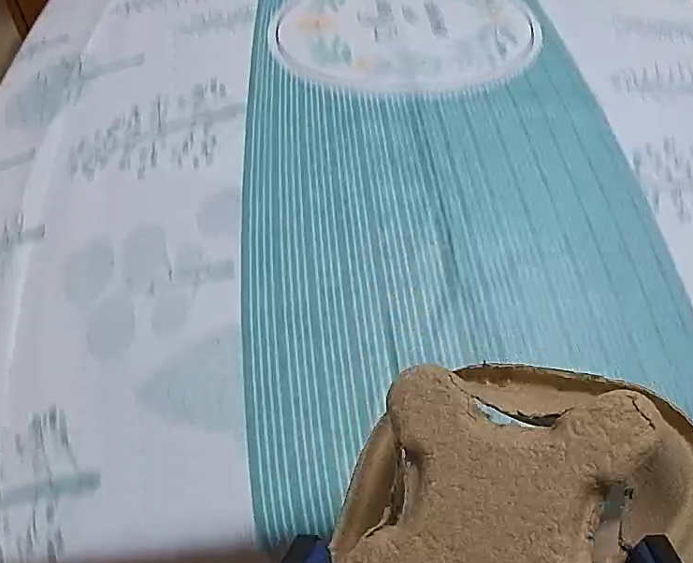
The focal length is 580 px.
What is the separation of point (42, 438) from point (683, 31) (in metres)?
0.553

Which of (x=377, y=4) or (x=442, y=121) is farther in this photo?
(x=377, y=4)

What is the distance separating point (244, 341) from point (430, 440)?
170 millimetres

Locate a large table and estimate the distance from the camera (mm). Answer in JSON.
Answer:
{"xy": [121, 162], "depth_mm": 348}

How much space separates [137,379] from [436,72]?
26.6 centimetres

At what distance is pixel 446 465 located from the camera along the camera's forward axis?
107mm

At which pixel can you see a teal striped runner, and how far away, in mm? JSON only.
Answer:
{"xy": [439, 218], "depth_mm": 299}

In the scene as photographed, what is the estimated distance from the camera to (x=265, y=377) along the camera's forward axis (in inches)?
10.12

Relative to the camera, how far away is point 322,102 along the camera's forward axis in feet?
1.179

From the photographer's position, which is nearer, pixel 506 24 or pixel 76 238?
pixel 76 238

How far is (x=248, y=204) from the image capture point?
315mm

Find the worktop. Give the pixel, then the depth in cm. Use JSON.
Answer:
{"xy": [102, 218], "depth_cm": 32.3}

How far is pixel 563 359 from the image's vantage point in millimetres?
249

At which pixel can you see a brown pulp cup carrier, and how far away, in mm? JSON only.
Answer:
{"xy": [504, 545], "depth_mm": 96}

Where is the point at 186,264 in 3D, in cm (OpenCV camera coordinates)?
(-8.5, -1.1, 29.7)

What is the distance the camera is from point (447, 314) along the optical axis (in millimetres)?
267

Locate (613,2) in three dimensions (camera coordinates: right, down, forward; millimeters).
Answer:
(218, -264, 435)

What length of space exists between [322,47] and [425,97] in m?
0.095

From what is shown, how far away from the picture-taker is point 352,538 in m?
0.119

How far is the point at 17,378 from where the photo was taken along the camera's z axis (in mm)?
270

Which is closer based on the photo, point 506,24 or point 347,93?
point 347,93
